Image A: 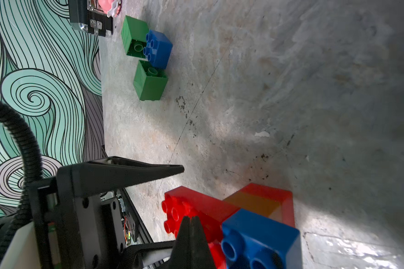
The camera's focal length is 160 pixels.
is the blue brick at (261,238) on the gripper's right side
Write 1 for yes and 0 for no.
1
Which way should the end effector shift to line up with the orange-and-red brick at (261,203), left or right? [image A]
Right
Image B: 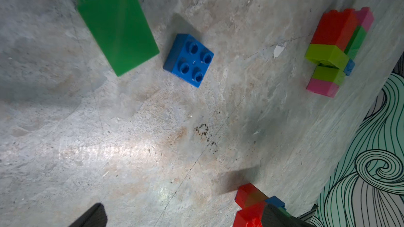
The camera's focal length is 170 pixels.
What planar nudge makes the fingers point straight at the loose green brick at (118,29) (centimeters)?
Left by 3.8 cm; up by 8.6 cm
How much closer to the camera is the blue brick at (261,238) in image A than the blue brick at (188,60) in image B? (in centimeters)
7.0 cm
